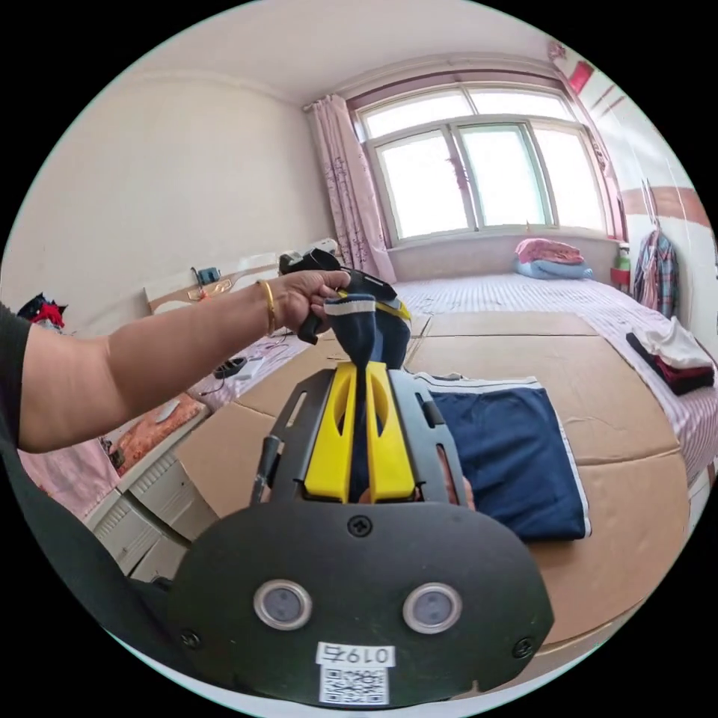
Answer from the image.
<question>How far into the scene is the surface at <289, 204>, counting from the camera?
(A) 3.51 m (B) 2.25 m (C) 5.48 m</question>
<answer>B</answer>
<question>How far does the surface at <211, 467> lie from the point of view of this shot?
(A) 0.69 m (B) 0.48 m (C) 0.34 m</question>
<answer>B</answer>
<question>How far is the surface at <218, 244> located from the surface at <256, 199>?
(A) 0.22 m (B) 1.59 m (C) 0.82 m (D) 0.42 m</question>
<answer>C</answer>
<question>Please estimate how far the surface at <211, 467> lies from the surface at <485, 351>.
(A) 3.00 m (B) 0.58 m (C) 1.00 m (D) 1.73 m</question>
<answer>C</answer>
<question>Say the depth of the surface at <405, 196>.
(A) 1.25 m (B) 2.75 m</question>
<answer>B</answer>
